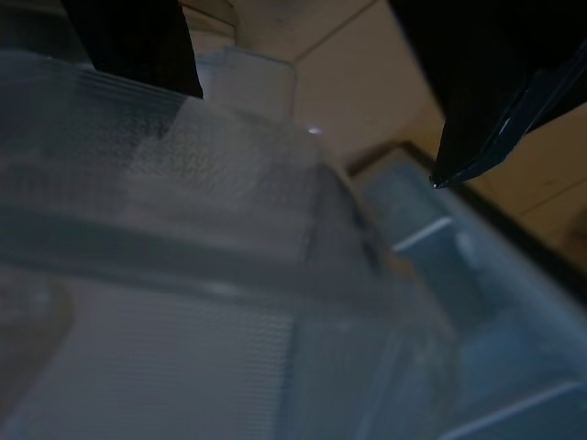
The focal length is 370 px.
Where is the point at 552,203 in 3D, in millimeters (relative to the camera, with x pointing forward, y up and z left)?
(853, 55, -623)

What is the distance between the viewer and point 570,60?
63 mm

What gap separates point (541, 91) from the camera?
6.7 cm

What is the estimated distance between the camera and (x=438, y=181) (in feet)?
0.362

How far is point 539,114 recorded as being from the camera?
0.073 m

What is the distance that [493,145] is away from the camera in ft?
0.267

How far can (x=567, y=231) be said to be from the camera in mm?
879

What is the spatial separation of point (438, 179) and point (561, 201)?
37.66 inches

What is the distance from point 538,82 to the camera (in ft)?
0.216

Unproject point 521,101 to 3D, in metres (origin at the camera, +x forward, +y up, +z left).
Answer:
(0.070, 0.024, -0.045)

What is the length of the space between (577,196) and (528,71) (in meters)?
1.011

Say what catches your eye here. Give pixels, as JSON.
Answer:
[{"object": "door bin", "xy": [183, 275]}]

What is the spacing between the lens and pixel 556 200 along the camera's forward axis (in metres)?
0.853
